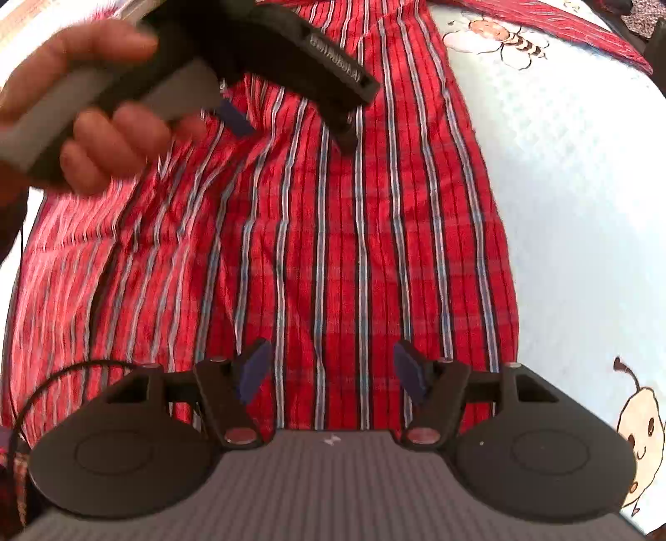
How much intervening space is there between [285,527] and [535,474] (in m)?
0.045

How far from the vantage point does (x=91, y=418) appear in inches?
2.02

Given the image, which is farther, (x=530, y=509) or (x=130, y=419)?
(x=130, y=419)

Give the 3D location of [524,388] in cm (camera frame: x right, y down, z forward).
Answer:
(5.5, 3.2, 7.6)

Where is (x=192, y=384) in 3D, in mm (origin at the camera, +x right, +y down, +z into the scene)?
(-43, 30, 81)

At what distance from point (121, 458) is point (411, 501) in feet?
0.180

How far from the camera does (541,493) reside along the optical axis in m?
0.035

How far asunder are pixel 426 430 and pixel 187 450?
0.050 m

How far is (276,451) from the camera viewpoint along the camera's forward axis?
0.053 metres

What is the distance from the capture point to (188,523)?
0.033 meters

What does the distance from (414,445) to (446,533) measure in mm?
23

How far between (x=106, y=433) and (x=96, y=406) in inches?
0.53

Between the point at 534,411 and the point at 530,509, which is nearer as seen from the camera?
the point at 530,509

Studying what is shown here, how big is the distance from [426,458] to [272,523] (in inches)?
1.21

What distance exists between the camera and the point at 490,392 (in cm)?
8.2

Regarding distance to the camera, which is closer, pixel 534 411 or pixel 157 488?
pixel 157 488

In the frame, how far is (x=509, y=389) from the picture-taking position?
7.2 centimetres

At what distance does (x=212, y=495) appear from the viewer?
0.040m

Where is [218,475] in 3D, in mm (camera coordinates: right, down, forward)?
(-21, 35, 45)

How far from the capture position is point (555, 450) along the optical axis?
0.145 ft

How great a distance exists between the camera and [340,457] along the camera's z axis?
0.171 ft
